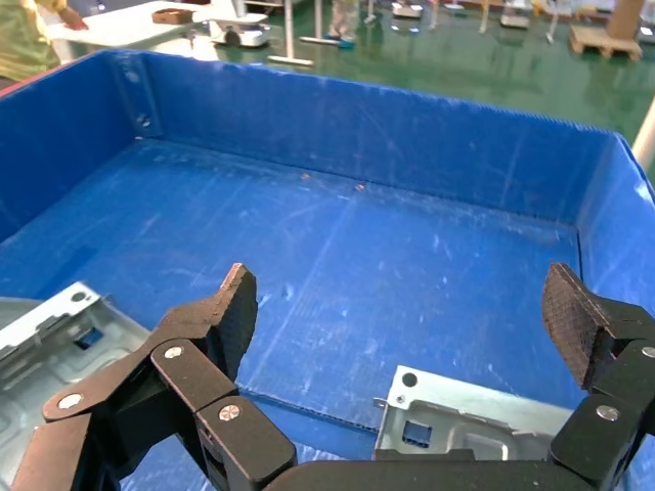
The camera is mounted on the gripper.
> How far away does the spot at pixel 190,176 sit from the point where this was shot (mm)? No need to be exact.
The spot at pixel 190,176 appears at a camera distance of 465 millimeters.
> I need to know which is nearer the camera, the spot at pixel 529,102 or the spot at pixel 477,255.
Of the spot at pixel 477,255 and the spot at pixel 529,102, the one nearer the lens is the spot at pixel 477,255.
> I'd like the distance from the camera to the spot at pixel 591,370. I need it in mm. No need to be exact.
The range from the camera to the spot at pixel 591,370 is 114 millimeters.
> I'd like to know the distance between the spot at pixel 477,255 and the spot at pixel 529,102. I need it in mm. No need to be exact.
The vector from the spot at pixel 477,255 to the spot at pixel 529,102 has a length of 2870 millimeters.
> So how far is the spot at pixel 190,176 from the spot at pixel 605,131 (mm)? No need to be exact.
The 3D distance between the spot at pixel 190,176 and the spot at pixel 605,131 comes to 380 millimeters.
